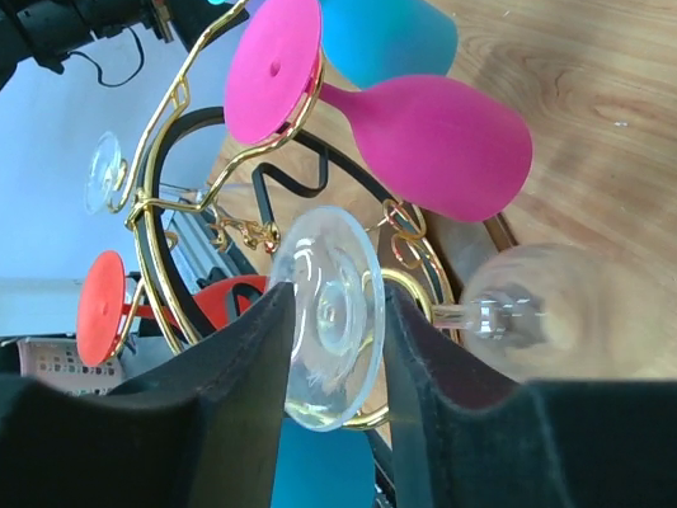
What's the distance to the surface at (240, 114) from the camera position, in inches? Depth: 9.0 inches.
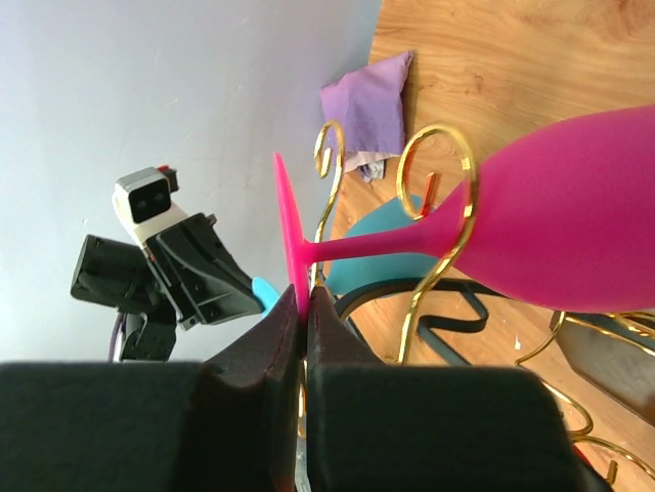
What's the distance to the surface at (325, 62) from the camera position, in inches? Depth: 29.2 inches.
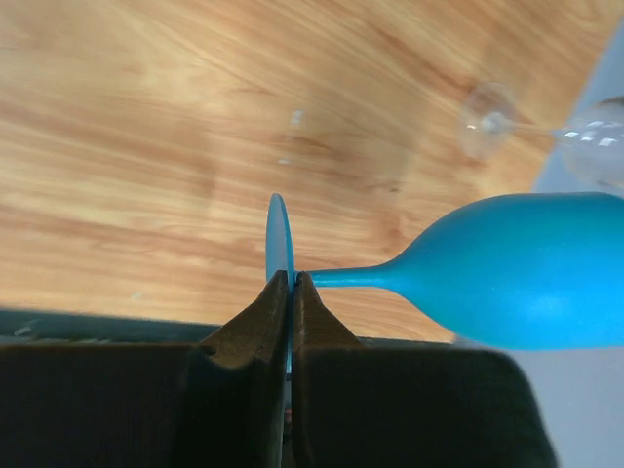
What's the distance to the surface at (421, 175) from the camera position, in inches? Depth: 13.5 inches.
